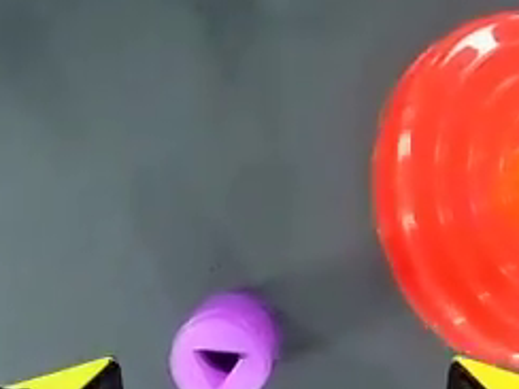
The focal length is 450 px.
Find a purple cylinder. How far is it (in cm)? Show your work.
Location: (224, 351)
Edges: (191, 317), (262, 388)
Size in pixels = sqrt((262 - 191)^2 + (388 - 317)^2) = 100 px
Real size: about 3.0 cm
Depth = focal length * real size / size in pixels = 450 * 3.0 / 100 = 13.5 cm
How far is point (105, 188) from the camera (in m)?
0.183
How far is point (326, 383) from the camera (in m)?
0.180
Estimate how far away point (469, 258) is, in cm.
16.4
